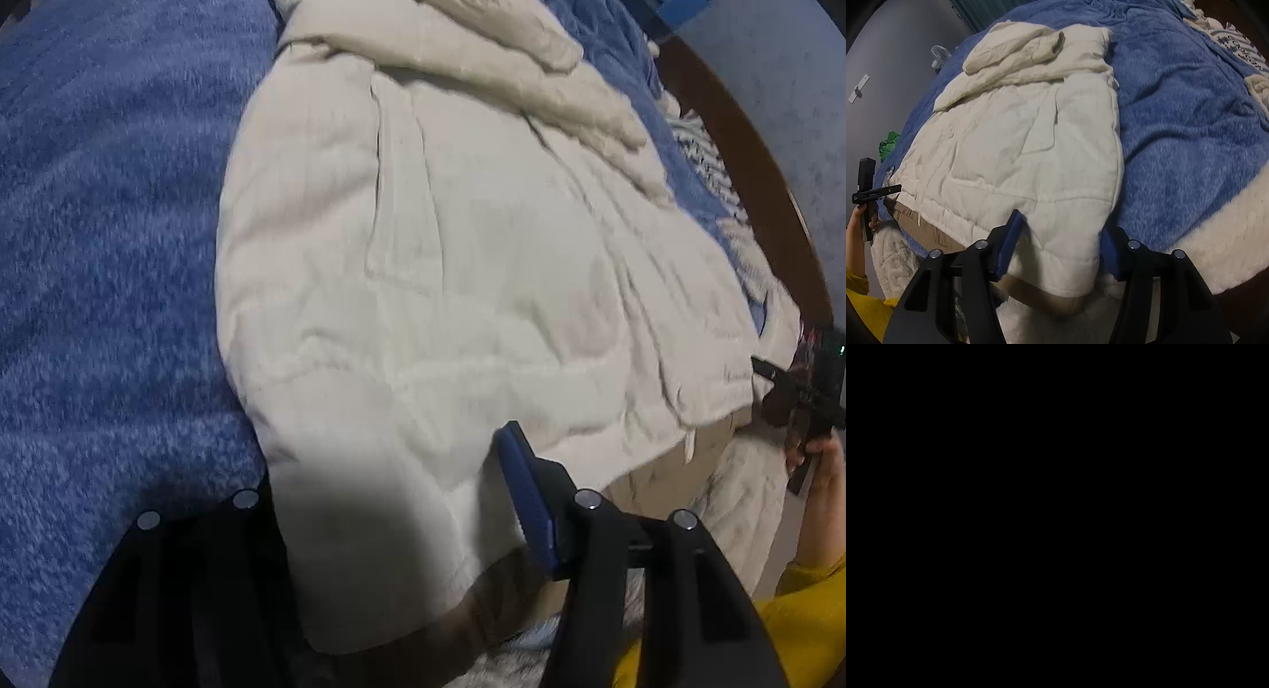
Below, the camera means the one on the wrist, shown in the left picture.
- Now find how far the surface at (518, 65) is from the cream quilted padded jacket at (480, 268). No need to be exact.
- About 26 centimeters.
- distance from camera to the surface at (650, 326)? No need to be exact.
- About 19 centimeters.
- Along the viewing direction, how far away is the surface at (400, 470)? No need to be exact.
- 10 centimeters from the camera.
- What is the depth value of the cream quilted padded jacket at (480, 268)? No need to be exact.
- Maybe 15 centimeters.
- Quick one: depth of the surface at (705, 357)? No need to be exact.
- About 21 centimeters from the camera.
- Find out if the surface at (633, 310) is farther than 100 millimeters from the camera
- Yep.
